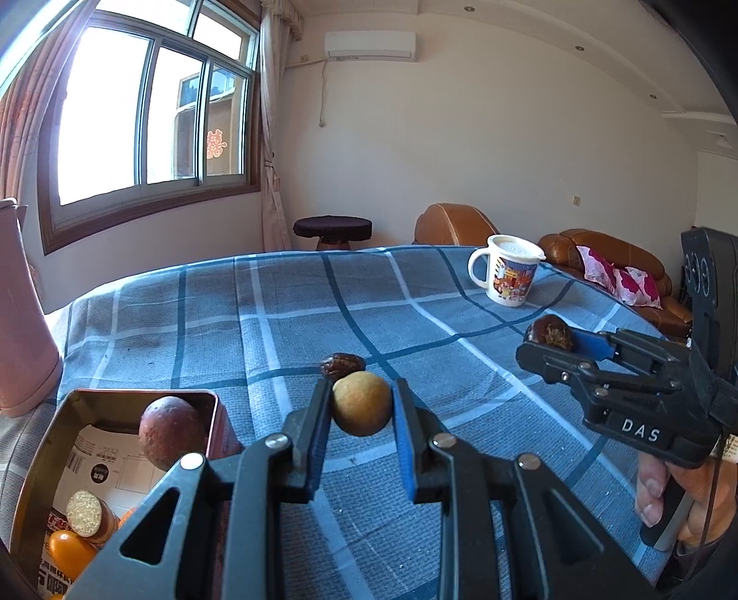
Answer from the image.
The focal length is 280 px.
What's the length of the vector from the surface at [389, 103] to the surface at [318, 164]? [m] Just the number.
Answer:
0.85
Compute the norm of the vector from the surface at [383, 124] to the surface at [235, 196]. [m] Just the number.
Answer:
1.36
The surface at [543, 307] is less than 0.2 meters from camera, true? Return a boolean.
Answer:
False
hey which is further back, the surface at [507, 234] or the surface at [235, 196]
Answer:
surface at [507, 234]
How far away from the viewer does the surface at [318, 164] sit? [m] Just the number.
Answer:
2.21
